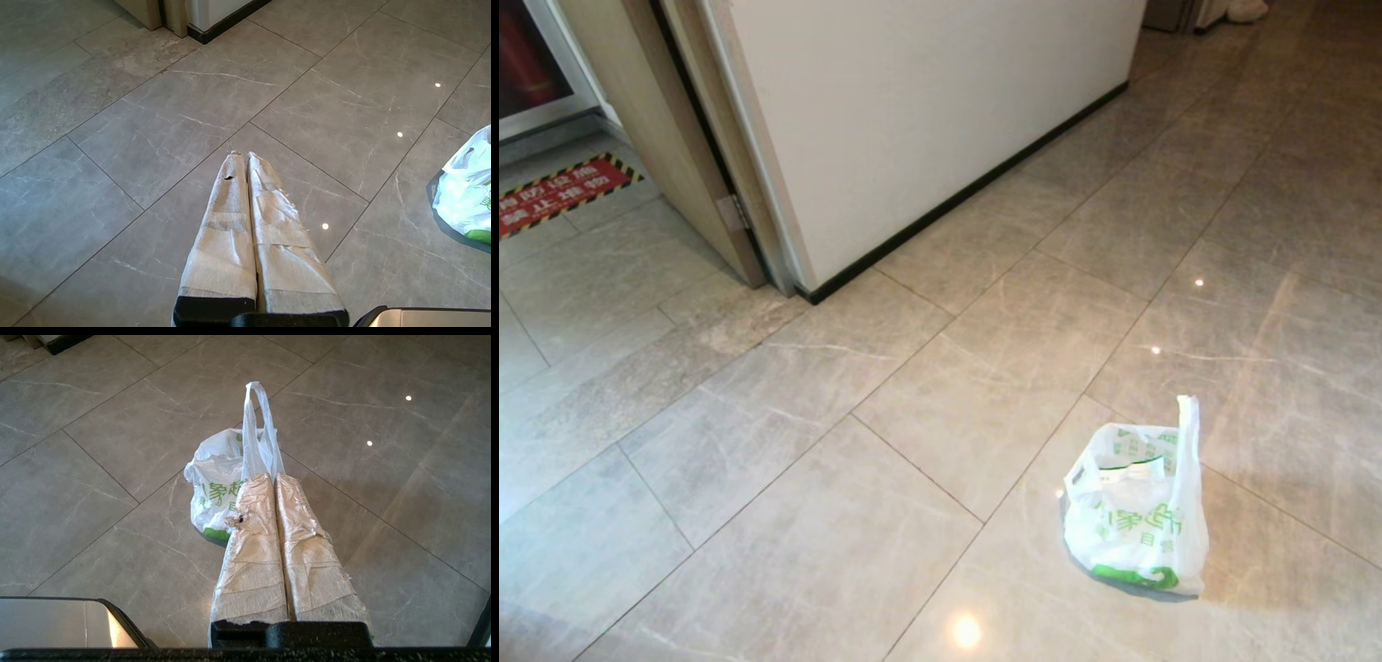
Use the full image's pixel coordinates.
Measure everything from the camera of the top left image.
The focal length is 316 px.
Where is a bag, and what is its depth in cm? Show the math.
Position in the image: (486, 189)
Edge pixels: (478, 130), (478, 241)
Apparent span = 241 - 130 = 111 px
Actual span ≈ 25.7 cm
Depth = focal length × actual span / apparent span = 316 × 25.7 / 111 = 73.2 cm
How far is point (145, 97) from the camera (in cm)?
103.3
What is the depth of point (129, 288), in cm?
70.8
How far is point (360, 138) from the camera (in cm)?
93.3
